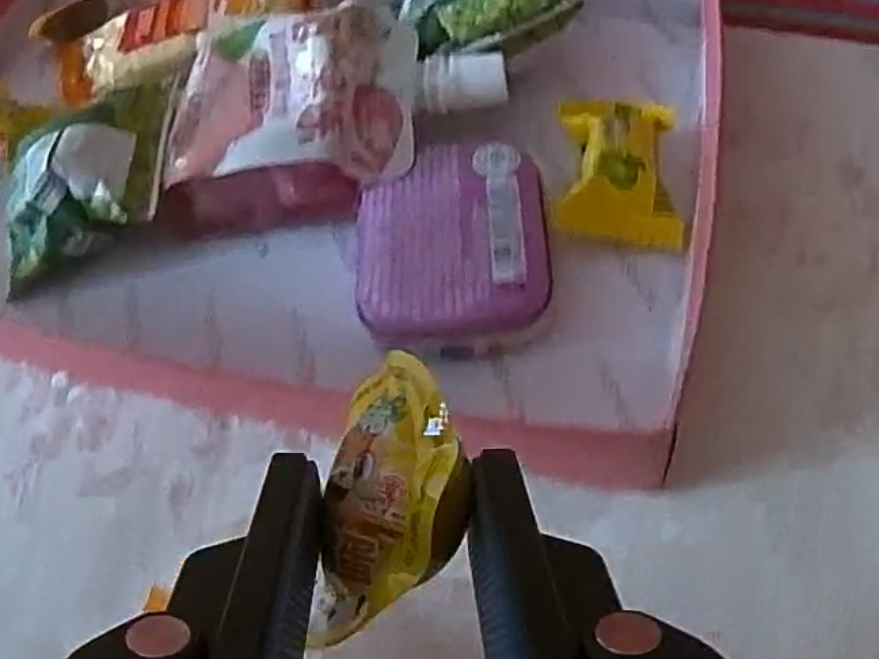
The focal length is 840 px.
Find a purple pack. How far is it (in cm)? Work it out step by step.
Location: (452, 236)
Edge pixels: (358, 249), (548, 249)
Size in pixels = 548 - 358 = 190 px
True size ≈ 4.6 cm
Depth = focal length · true size / size in pixels = 840 · 4.6 / 190 = 20.3 cm
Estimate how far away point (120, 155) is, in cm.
22.1
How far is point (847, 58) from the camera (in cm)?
24.3
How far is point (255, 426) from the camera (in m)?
0.198
